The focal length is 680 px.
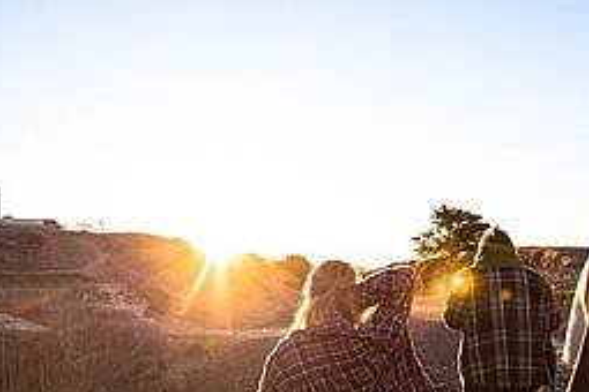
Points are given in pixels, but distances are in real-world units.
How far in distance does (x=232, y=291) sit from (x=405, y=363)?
126 feet

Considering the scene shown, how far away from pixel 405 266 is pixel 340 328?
0.53 metres

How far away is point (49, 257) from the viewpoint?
137 feet

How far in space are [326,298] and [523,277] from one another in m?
2.40

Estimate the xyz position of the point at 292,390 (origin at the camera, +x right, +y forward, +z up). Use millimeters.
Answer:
(-6, 2683, -795)

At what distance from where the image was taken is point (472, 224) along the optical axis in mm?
37685

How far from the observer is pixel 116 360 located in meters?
12.6

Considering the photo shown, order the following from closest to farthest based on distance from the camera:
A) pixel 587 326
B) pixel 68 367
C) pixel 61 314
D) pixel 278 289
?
pixel 587 326
pixel 68 367
pixel 61 314
pixel 278 289

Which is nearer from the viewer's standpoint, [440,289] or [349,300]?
[349,300]

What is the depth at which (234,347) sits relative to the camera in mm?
17650

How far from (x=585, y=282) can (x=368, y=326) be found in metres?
0.91

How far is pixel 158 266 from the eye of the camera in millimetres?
46493

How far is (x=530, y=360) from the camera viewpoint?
4.50 m

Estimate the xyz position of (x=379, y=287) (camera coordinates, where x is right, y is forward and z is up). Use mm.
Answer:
(379, 2923, -405)

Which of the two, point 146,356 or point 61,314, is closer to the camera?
point 146,356

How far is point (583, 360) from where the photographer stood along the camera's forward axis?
2354 millimetres

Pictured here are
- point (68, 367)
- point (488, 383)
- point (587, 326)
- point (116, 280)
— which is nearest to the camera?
point (587, 326)

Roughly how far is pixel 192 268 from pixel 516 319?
45.1 meters

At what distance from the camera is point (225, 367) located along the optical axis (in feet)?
45.5

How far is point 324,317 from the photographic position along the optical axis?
277cm

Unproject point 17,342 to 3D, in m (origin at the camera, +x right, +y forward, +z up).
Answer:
(-4.85, 12.13, -2.63)

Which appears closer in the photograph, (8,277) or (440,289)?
(8,277)

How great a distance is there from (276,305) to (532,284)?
3332 cm
